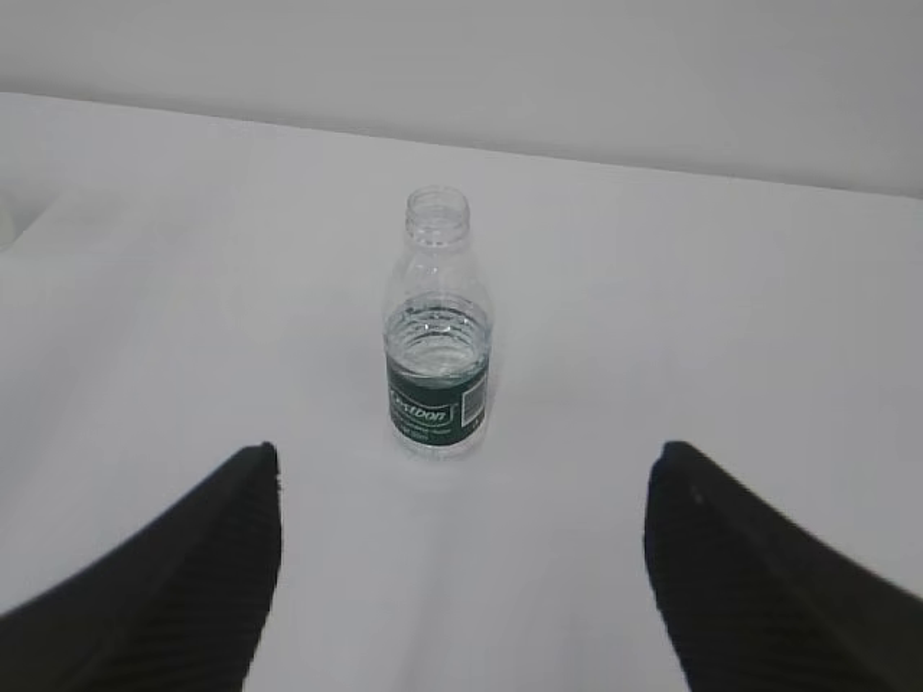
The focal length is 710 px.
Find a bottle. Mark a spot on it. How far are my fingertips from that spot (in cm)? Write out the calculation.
Where the fingertips would meet: at (457, 468), depth ≈ 12.1 cm
Bottle: at (437, 313), depth ≈ 34.8 cm
Forward = object depth - fingertip depth = 34.8 - 12.1 = 22.7 cm
Right of the fingertips ≈ -1.2 cm
Down from the fingertips ≈ -2.9 cm
Distance = sqrt(forward^2 + right^2 + down^2) = sqrt(22.7^2 + (-1.2)^2 + (-2.9)^2) = 22.9 cm
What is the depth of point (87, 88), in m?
0.718
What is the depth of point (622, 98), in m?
0.627
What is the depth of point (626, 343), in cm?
49.6
